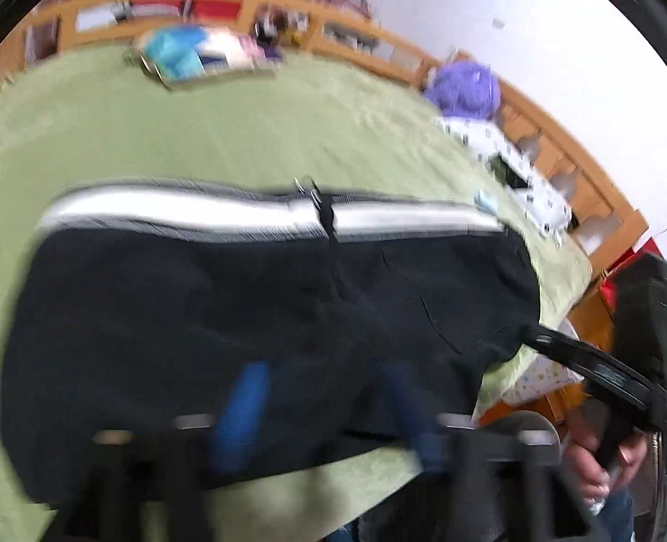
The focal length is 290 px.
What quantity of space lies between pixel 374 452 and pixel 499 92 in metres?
1.558

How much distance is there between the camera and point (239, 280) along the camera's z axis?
203 mm

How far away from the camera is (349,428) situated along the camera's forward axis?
0.641 ft

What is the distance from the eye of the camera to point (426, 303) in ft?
0.946

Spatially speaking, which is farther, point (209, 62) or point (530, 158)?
point (530, 158)

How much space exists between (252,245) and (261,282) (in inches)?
1.17

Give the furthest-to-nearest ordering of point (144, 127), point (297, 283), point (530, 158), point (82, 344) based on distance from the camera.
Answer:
point (530, 158)
point (144, 127)
point (297, 283)
point (82, 344)

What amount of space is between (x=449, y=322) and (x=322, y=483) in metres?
0.203

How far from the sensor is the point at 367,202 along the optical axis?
13.06 inches

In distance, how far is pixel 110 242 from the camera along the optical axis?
0.168 metres

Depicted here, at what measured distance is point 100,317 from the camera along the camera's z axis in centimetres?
14.2

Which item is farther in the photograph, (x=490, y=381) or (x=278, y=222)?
(x=490, y=381)

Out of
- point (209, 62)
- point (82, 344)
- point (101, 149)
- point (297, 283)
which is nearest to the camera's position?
point (82, 344)

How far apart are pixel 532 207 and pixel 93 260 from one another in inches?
42.73

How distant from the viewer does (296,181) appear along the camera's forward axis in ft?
1.223

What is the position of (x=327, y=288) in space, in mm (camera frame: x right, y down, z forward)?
(-5, 15, 233)

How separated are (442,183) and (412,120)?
406 millimetres

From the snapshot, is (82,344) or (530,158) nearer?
(82,344)

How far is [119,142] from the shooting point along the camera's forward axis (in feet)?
0.962

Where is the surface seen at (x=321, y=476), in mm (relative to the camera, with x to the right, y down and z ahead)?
(-8, 155, 175)

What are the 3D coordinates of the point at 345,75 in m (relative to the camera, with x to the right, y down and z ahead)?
(0.050, -0.744, 0.896)

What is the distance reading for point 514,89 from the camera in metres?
0.983

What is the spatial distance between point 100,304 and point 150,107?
41.9cm
